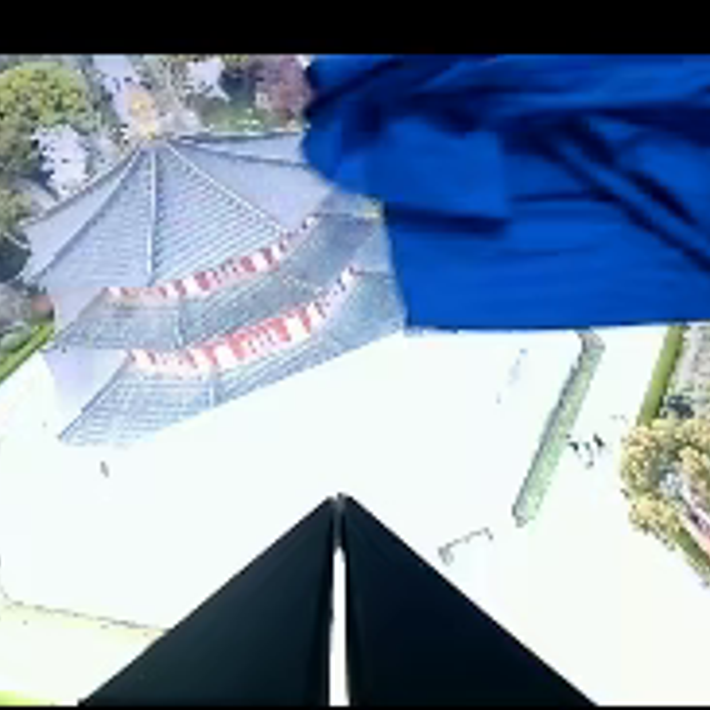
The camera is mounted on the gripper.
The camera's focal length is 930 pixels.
Range to point (x=308, y=486)? 62.0 cm
Check whether the distance from the camera to point (x=75, y=583) exceeds 80 cm. no
Along the viewing direction, how far away is point (x=44, y=622)? 56.8 cm
Please report the distance between the lens and point (x=17, y=483). 60.9 cm
